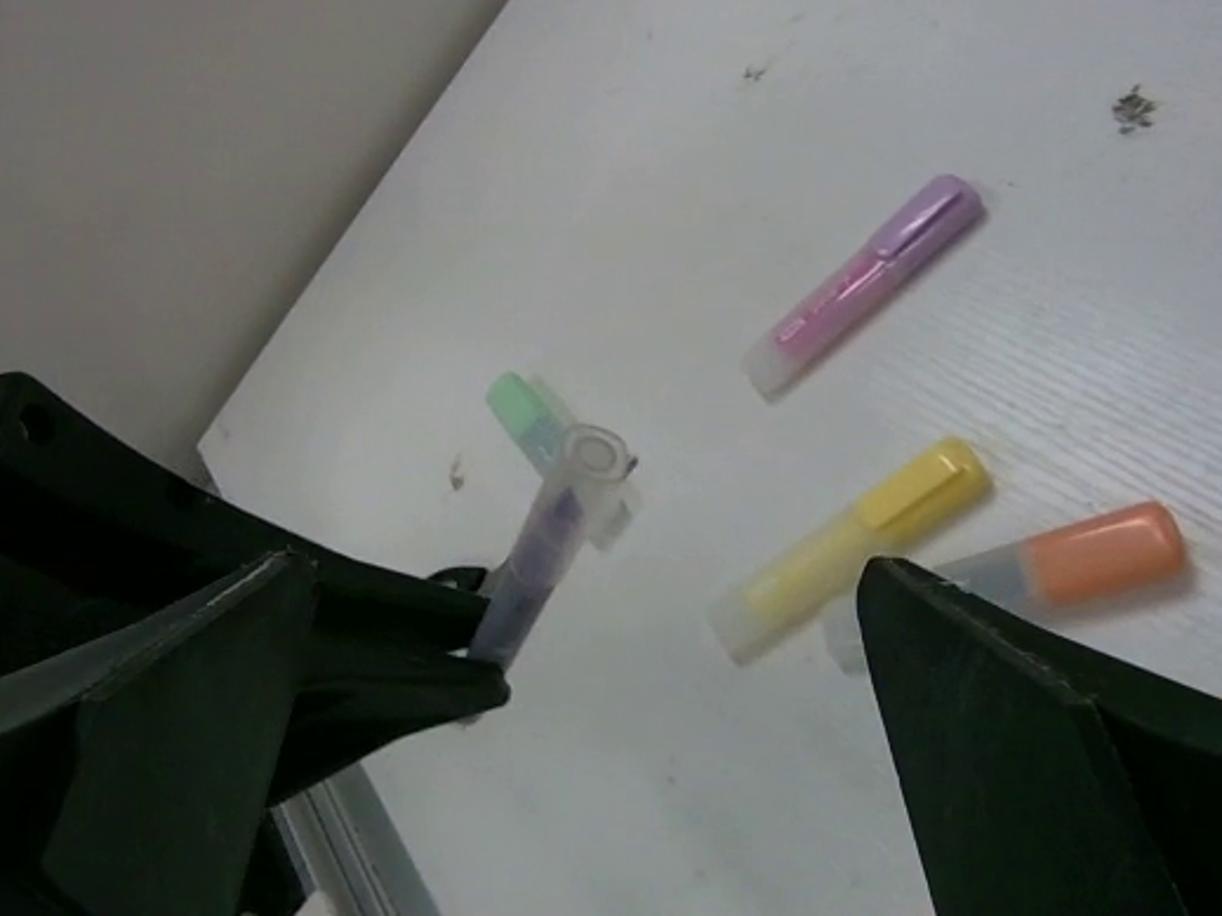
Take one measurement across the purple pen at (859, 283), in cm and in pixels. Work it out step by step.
Real span ≈ 11.7 cm
Opposite edges: (751, 378), (969, 187)
Span in pixels = √((969 − 751)² + (378 − 187)²) = 290 px
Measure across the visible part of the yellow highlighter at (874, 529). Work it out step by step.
Real span ≈ 11.7 cm
Opposite edges: (721, 639), (976, 458)
Span in pixels = √((976 − 721)² + (639 − 458)²) = 313 px
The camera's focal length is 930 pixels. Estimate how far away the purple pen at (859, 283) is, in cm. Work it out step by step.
Distance = focal length × real span / span in pixels = 930 × 11.7 / 290 = 37.5 cm
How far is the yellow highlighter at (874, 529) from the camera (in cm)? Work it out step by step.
Distance = focal length × real span / span in pixels = 930 × 11.7 / 313 = 34.8 cm
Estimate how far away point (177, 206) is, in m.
0.652
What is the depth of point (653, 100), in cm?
53.9
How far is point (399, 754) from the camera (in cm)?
45.9
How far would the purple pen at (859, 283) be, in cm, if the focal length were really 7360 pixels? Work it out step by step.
Distance = focal length × real span / span in pixels = 7360 × 11.7 / 290 = 296.9 cm
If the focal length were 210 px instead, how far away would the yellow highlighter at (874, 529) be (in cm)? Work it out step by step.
Distance = focal length × real span / span in pixels = 210 × 11.7 / 313 = 7.8 cm
